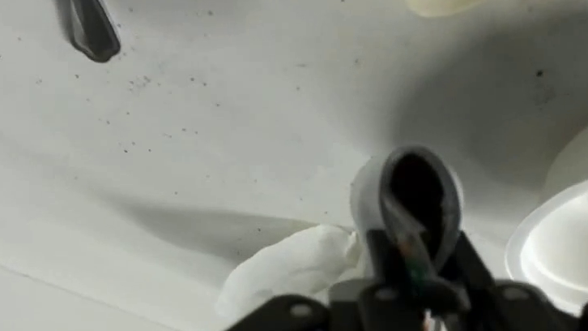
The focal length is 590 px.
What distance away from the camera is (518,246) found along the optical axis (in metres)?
0.260

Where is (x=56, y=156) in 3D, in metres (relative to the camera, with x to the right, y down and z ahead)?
(-0.136, -0.005, 0.344)

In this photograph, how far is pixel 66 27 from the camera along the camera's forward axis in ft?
0.852

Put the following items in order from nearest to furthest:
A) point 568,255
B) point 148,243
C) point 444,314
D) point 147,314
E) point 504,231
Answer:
1. point 444,314
2. point 568,255
3. point 504,231
4. point 148,243
5. point 147,314

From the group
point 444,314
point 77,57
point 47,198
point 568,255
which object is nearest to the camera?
point 444,314

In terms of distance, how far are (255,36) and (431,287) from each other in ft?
0.489

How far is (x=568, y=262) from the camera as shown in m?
0.304

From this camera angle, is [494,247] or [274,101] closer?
[274,101]

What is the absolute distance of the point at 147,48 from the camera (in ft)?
0.870

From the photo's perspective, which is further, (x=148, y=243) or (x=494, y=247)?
(x=148, y=243)

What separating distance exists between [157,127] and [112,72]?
40mm

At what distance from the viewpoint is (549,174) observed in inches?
10.57

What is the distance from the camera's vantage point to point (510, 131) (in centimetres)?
28.1

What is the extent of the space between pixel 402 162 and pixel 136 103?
0.179 metres

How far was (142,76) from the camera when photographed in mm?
280

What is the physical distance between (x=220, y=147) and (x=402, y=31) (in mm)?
122

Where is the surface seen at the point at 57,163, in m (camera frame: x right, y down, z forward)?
(-0.138, -0.001, 0.350)

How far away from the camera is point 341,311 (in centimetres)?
12.7

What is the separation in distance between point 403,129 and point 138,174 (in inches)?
6.21

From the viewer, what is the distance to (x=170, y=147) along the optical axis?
1.062 feet

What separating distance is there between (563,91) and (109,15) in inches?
7.64

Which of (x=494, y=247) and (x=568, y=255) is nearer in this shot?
(x=568, y=255)

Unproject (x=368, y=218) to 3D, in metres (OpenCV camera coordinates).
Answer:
(0.020, 0.014, 0.160)
